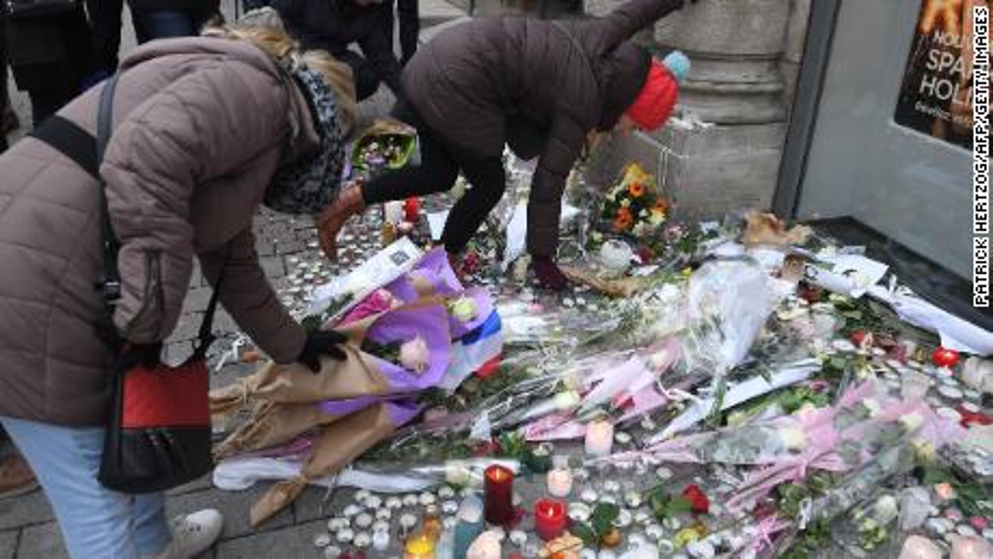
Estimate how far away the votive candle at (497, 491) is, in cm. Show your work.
Opposite edges: (498, 464), (500, 526)
Real size ≈ 17.4 cm
Size in the image = √((500 − 498)² + (526 − 464)²) = 62 px
Focal length ≈ 840 px
Distance from the camera = focal length × real size / size in the image = 840 × 17.4 / 62 = 235.7 cm
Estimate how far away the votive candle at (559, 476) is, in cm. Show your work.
Opposite edges: (560, 455), (560, 497)
Real size ≈ 12.7 cm
Size in the image = 497 − 455 = 42 px
Distance from the camera = focal length × real size / size in the image = 840 × 12.7 / 42 = 254.0 cm
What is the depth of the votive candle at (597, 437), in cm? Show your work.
Opposite edges: (599, 418), (599, 456)
Real size ≈ 11.9 cm
Size in the image = 456 − 418 = 38 px
Distance from the camera = focal length × real size / size in the image = 840 × 11.9 / 38 = 263.1 cm
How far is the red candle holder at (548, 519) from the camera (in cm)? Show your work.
Opposite edges: (548, 497), (548, 540)
Real size ≈ 11.9 cm
Size in the image = 540 − 497 = 43 px
Distance from the camera = focal length × real size / size in the image = 840 × 11.9 / 43 = 232.5 cm
